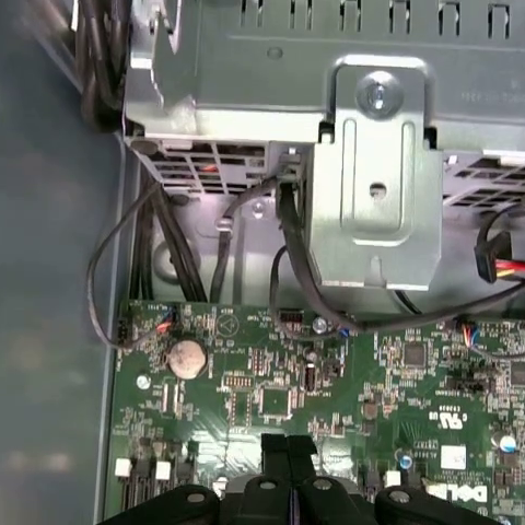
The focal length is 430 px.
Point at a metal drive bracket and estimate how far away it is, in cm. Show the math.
Pixel: (374, 210)
Edges: (372, 284), (380, 55)
Apparent size = sqrt((380 - 372)^2 + (284 - 55)^2) = 229 px
True size ≈ 8.7 cm
Distance from the camera = focal length * true size / apparent size = 430 * 8.7 / 229 = 16.3 cm
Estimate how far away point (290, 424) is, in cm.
23.2
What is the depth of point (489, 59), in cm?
16.3
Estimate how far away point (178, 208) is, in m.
0.261
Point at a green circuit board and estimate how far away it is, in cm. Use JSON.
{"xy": [398, 407], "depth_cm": 23.2}
